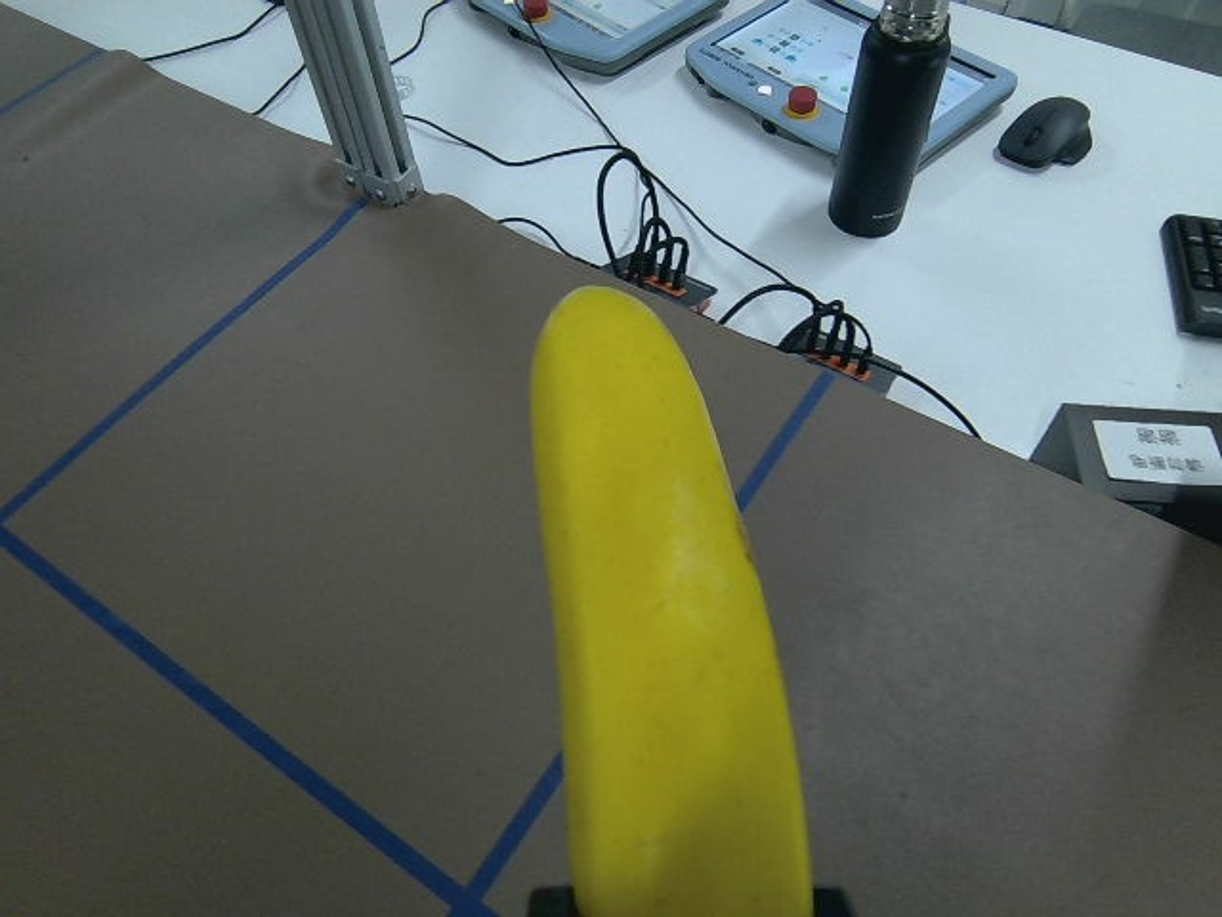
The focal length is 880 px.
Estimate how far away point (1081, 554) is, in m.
0.515
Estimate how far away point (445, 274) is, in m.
0.651
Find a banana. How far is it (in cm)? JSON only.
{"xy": [680, 759], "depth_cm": 12.4}
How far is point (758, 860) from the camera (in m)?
0.123
